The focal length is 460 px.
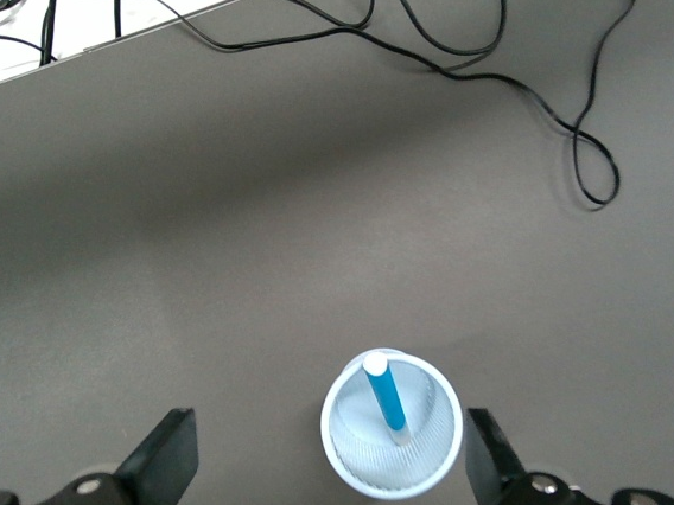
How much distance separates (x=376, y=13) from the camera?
1.458ft

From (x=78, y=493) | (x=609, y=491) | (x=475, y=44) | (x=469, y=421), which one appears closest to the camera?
(x=78, y=493)

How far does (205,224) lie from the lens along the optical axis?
16.19 inches

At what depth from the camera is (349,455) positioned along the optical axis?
1.070ft

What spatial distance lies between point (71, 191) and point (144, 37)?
0.532ft

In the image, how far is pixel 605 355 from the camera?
1.258 feet

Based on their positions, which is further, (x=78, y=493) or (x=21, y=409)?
(x=21, y=409)

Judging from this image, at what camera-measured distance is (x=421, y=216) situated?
16.07 inches

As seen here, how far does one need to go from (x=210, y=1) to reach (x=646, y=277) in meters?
0.481

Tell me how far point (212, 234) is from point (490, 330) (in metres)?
0.256

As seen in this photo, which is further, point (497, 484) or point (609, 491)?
point (609, 491)

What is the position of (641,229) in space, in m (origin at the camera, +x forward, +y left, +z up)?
(0.402, -0.274, 0.021)

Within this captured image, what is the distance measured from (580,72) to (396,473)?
39.4 centimetres

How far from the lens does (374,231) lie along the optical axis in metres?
0.407

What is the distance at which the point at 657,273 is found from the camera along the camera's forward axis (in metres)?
0.395

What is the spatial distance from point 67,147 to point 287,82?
0.211m

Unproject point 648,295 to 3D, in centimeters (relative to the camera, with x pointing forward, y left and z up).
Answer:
(39.1, -27.4, -3.8)

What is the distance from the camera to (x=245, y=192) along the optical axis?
1.364 feet

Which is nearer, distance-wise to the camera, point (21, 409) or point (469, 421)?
point (469, 421)

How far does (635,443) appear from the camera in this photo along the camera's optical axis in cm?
37.0

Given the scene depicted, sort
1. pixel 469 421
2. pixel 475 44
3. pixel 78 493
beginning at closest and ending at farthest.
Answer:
pixel 78 493 < pixel 469 421 < pixel 475 44

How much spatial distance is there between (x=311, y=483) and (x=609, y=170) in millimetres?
381

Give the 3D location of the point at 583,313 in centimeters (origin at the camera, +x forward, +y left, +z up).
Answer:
(39.0, -21.4, -5.3)
